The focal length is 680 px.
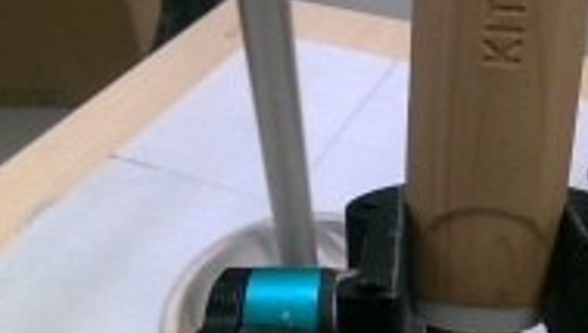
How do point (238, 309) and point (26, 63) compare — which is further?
point (26, 63)

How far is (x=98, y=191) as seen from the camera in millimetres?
453

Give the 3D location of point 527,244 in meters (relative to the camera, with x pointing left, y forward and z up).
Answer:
(-0.035, 0.097, -0.012)

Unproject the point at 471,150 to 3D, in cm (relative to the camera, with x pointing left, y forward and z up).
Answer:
(-2.5, 9.3, 0.2)

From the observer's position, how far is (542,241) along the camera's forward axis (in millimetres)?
98

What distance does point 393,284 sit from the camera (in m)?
0.08

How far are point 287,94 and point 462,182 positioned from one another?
0.621ft

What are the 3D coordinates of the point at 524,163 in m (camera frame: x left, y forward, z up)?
(-0.032, 0.091, 0.001)

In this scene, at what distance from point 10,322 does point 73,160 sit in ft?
0.53

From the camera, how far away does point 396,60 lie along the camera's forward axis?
1.842 ft

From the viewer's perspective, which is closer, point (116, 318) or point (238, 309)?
point (238, 309)

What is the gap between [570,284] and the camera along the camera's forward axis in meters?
0.09

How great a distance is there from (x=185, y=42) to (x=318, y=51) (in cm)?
13.9

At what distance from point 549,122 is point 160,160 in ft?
1.32

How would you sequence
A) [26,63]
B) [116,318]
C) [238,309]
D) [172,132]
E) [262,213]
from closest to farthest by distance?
1. [238,309]
2. [116,318]
3. [262,213]
4. [172,132]
5. [26,63]

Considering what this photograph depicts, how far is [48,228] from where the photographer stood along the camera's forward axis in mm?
428

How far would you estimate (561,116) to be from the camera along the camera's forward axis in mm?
90

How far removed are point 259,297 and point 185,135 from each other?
16.49 inches

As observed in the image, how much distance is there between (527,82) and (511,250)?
0.03 m

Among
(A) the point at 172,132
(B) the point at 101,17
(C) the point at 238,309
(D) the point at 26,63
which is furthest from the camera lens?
(D) the point at 26,63

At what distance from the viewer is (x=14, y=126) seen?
1.67 meters

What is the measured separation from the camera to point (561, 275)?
0.320 ft

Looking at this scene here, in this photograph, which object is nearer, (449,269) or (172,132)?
(449,269)
